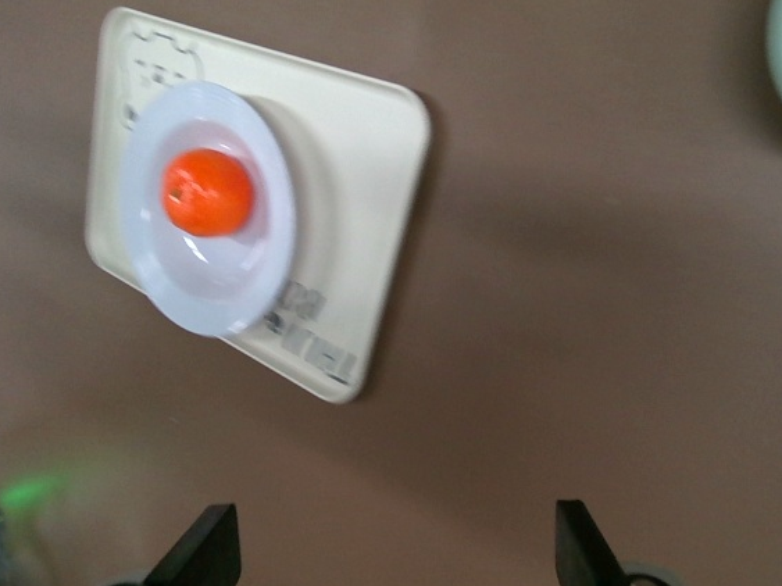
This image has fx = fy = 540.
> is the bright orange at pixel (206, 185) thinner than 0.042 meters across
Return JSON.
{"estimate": false}
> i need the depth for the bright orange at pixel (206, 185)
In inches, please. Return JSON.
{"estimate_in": 16.9}
